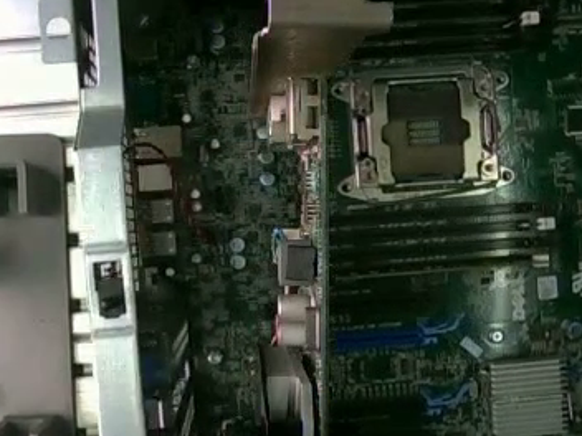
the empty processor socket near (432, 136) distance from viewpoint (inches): 14.9
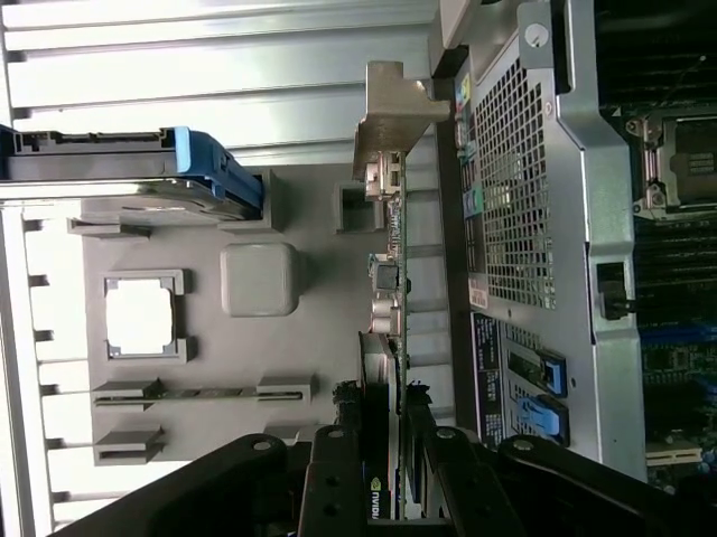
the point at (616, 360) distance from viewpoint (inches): 5.9
